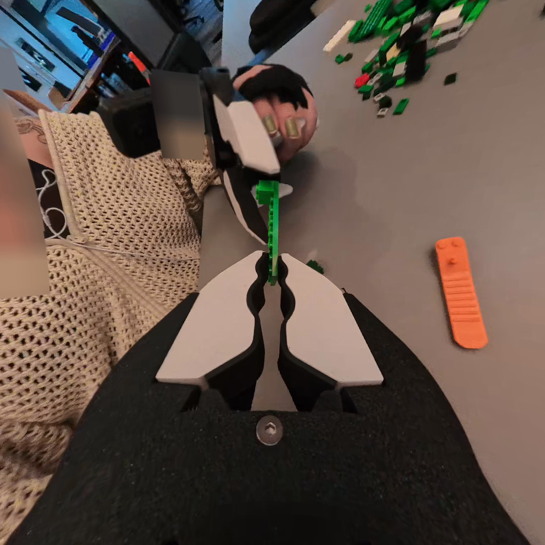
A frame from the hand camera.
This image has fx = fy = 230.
In camera coordinates, the spot at pixel [272, 390] has a depth of 19.8 centimetres.
The estimated depth of the spot at pixel [118, 301] from the camera is 28.2 centimetres.
The spot at pixel [375, 107] is at a depth of 25.0 centimetres.
